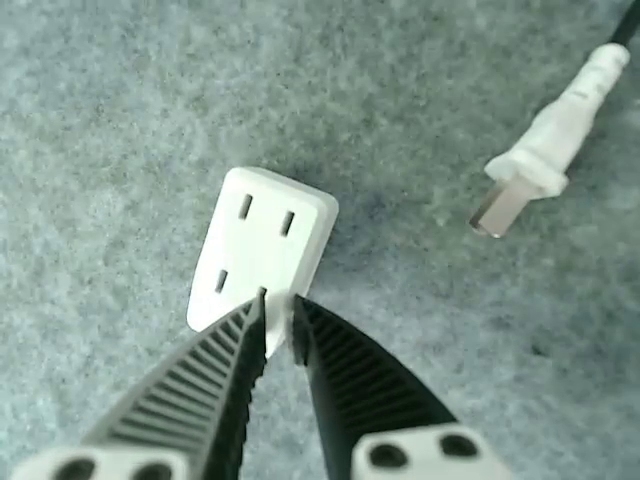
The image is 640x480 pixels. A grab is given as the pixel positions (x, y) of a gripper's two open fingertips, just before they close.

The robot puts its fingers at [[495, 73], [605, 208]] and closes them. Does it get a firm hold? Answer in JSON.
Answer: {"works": true}

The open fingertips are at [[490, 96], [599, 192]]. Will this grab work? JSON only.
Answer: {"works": true}

